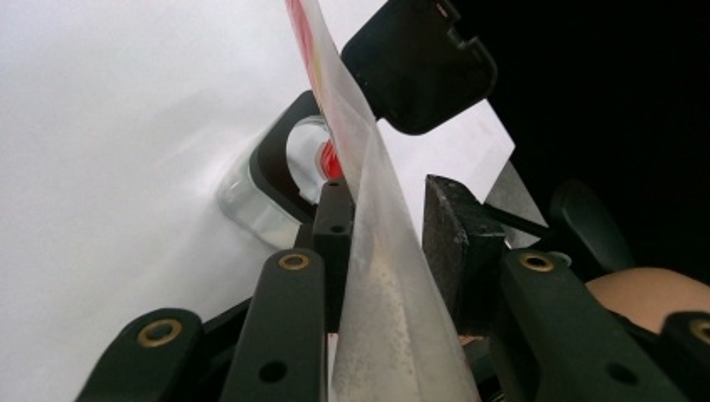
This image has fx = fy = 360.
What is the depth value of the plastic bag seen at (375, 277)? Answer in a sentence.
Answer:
The range from the camera to the plastic bag seen at (375, 277) is 7.9 centimeters.
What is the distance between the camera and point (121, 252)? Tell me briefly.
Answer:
By my estimate, point (121, 252) is 21.1 centimeters from the camera.
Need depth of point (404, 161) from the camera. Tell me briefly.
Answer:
The z-distance from the camera to point (404, 161) is 36.7 centimeters.
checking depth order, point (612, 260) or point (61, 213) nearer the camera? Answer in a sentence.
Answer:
Of point (612, 260) and point (61, 213), the lower depth value goes to point (61, 213).
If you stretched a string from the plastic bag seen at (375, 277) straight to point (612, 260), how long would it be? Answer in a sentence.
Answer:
From the plastic bag seen at (375, 277) to point (612, 260) it is 47.2 centimeters.
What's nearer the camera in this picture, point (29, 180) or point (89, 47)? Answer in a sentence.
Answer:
Out of point (29, 180) and point (89, 47), closest to the camera is point (29, 180).
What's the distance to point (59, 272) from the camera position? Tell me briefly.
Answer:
The range from the camera to point (59, 272) is 19.3 centimeters.
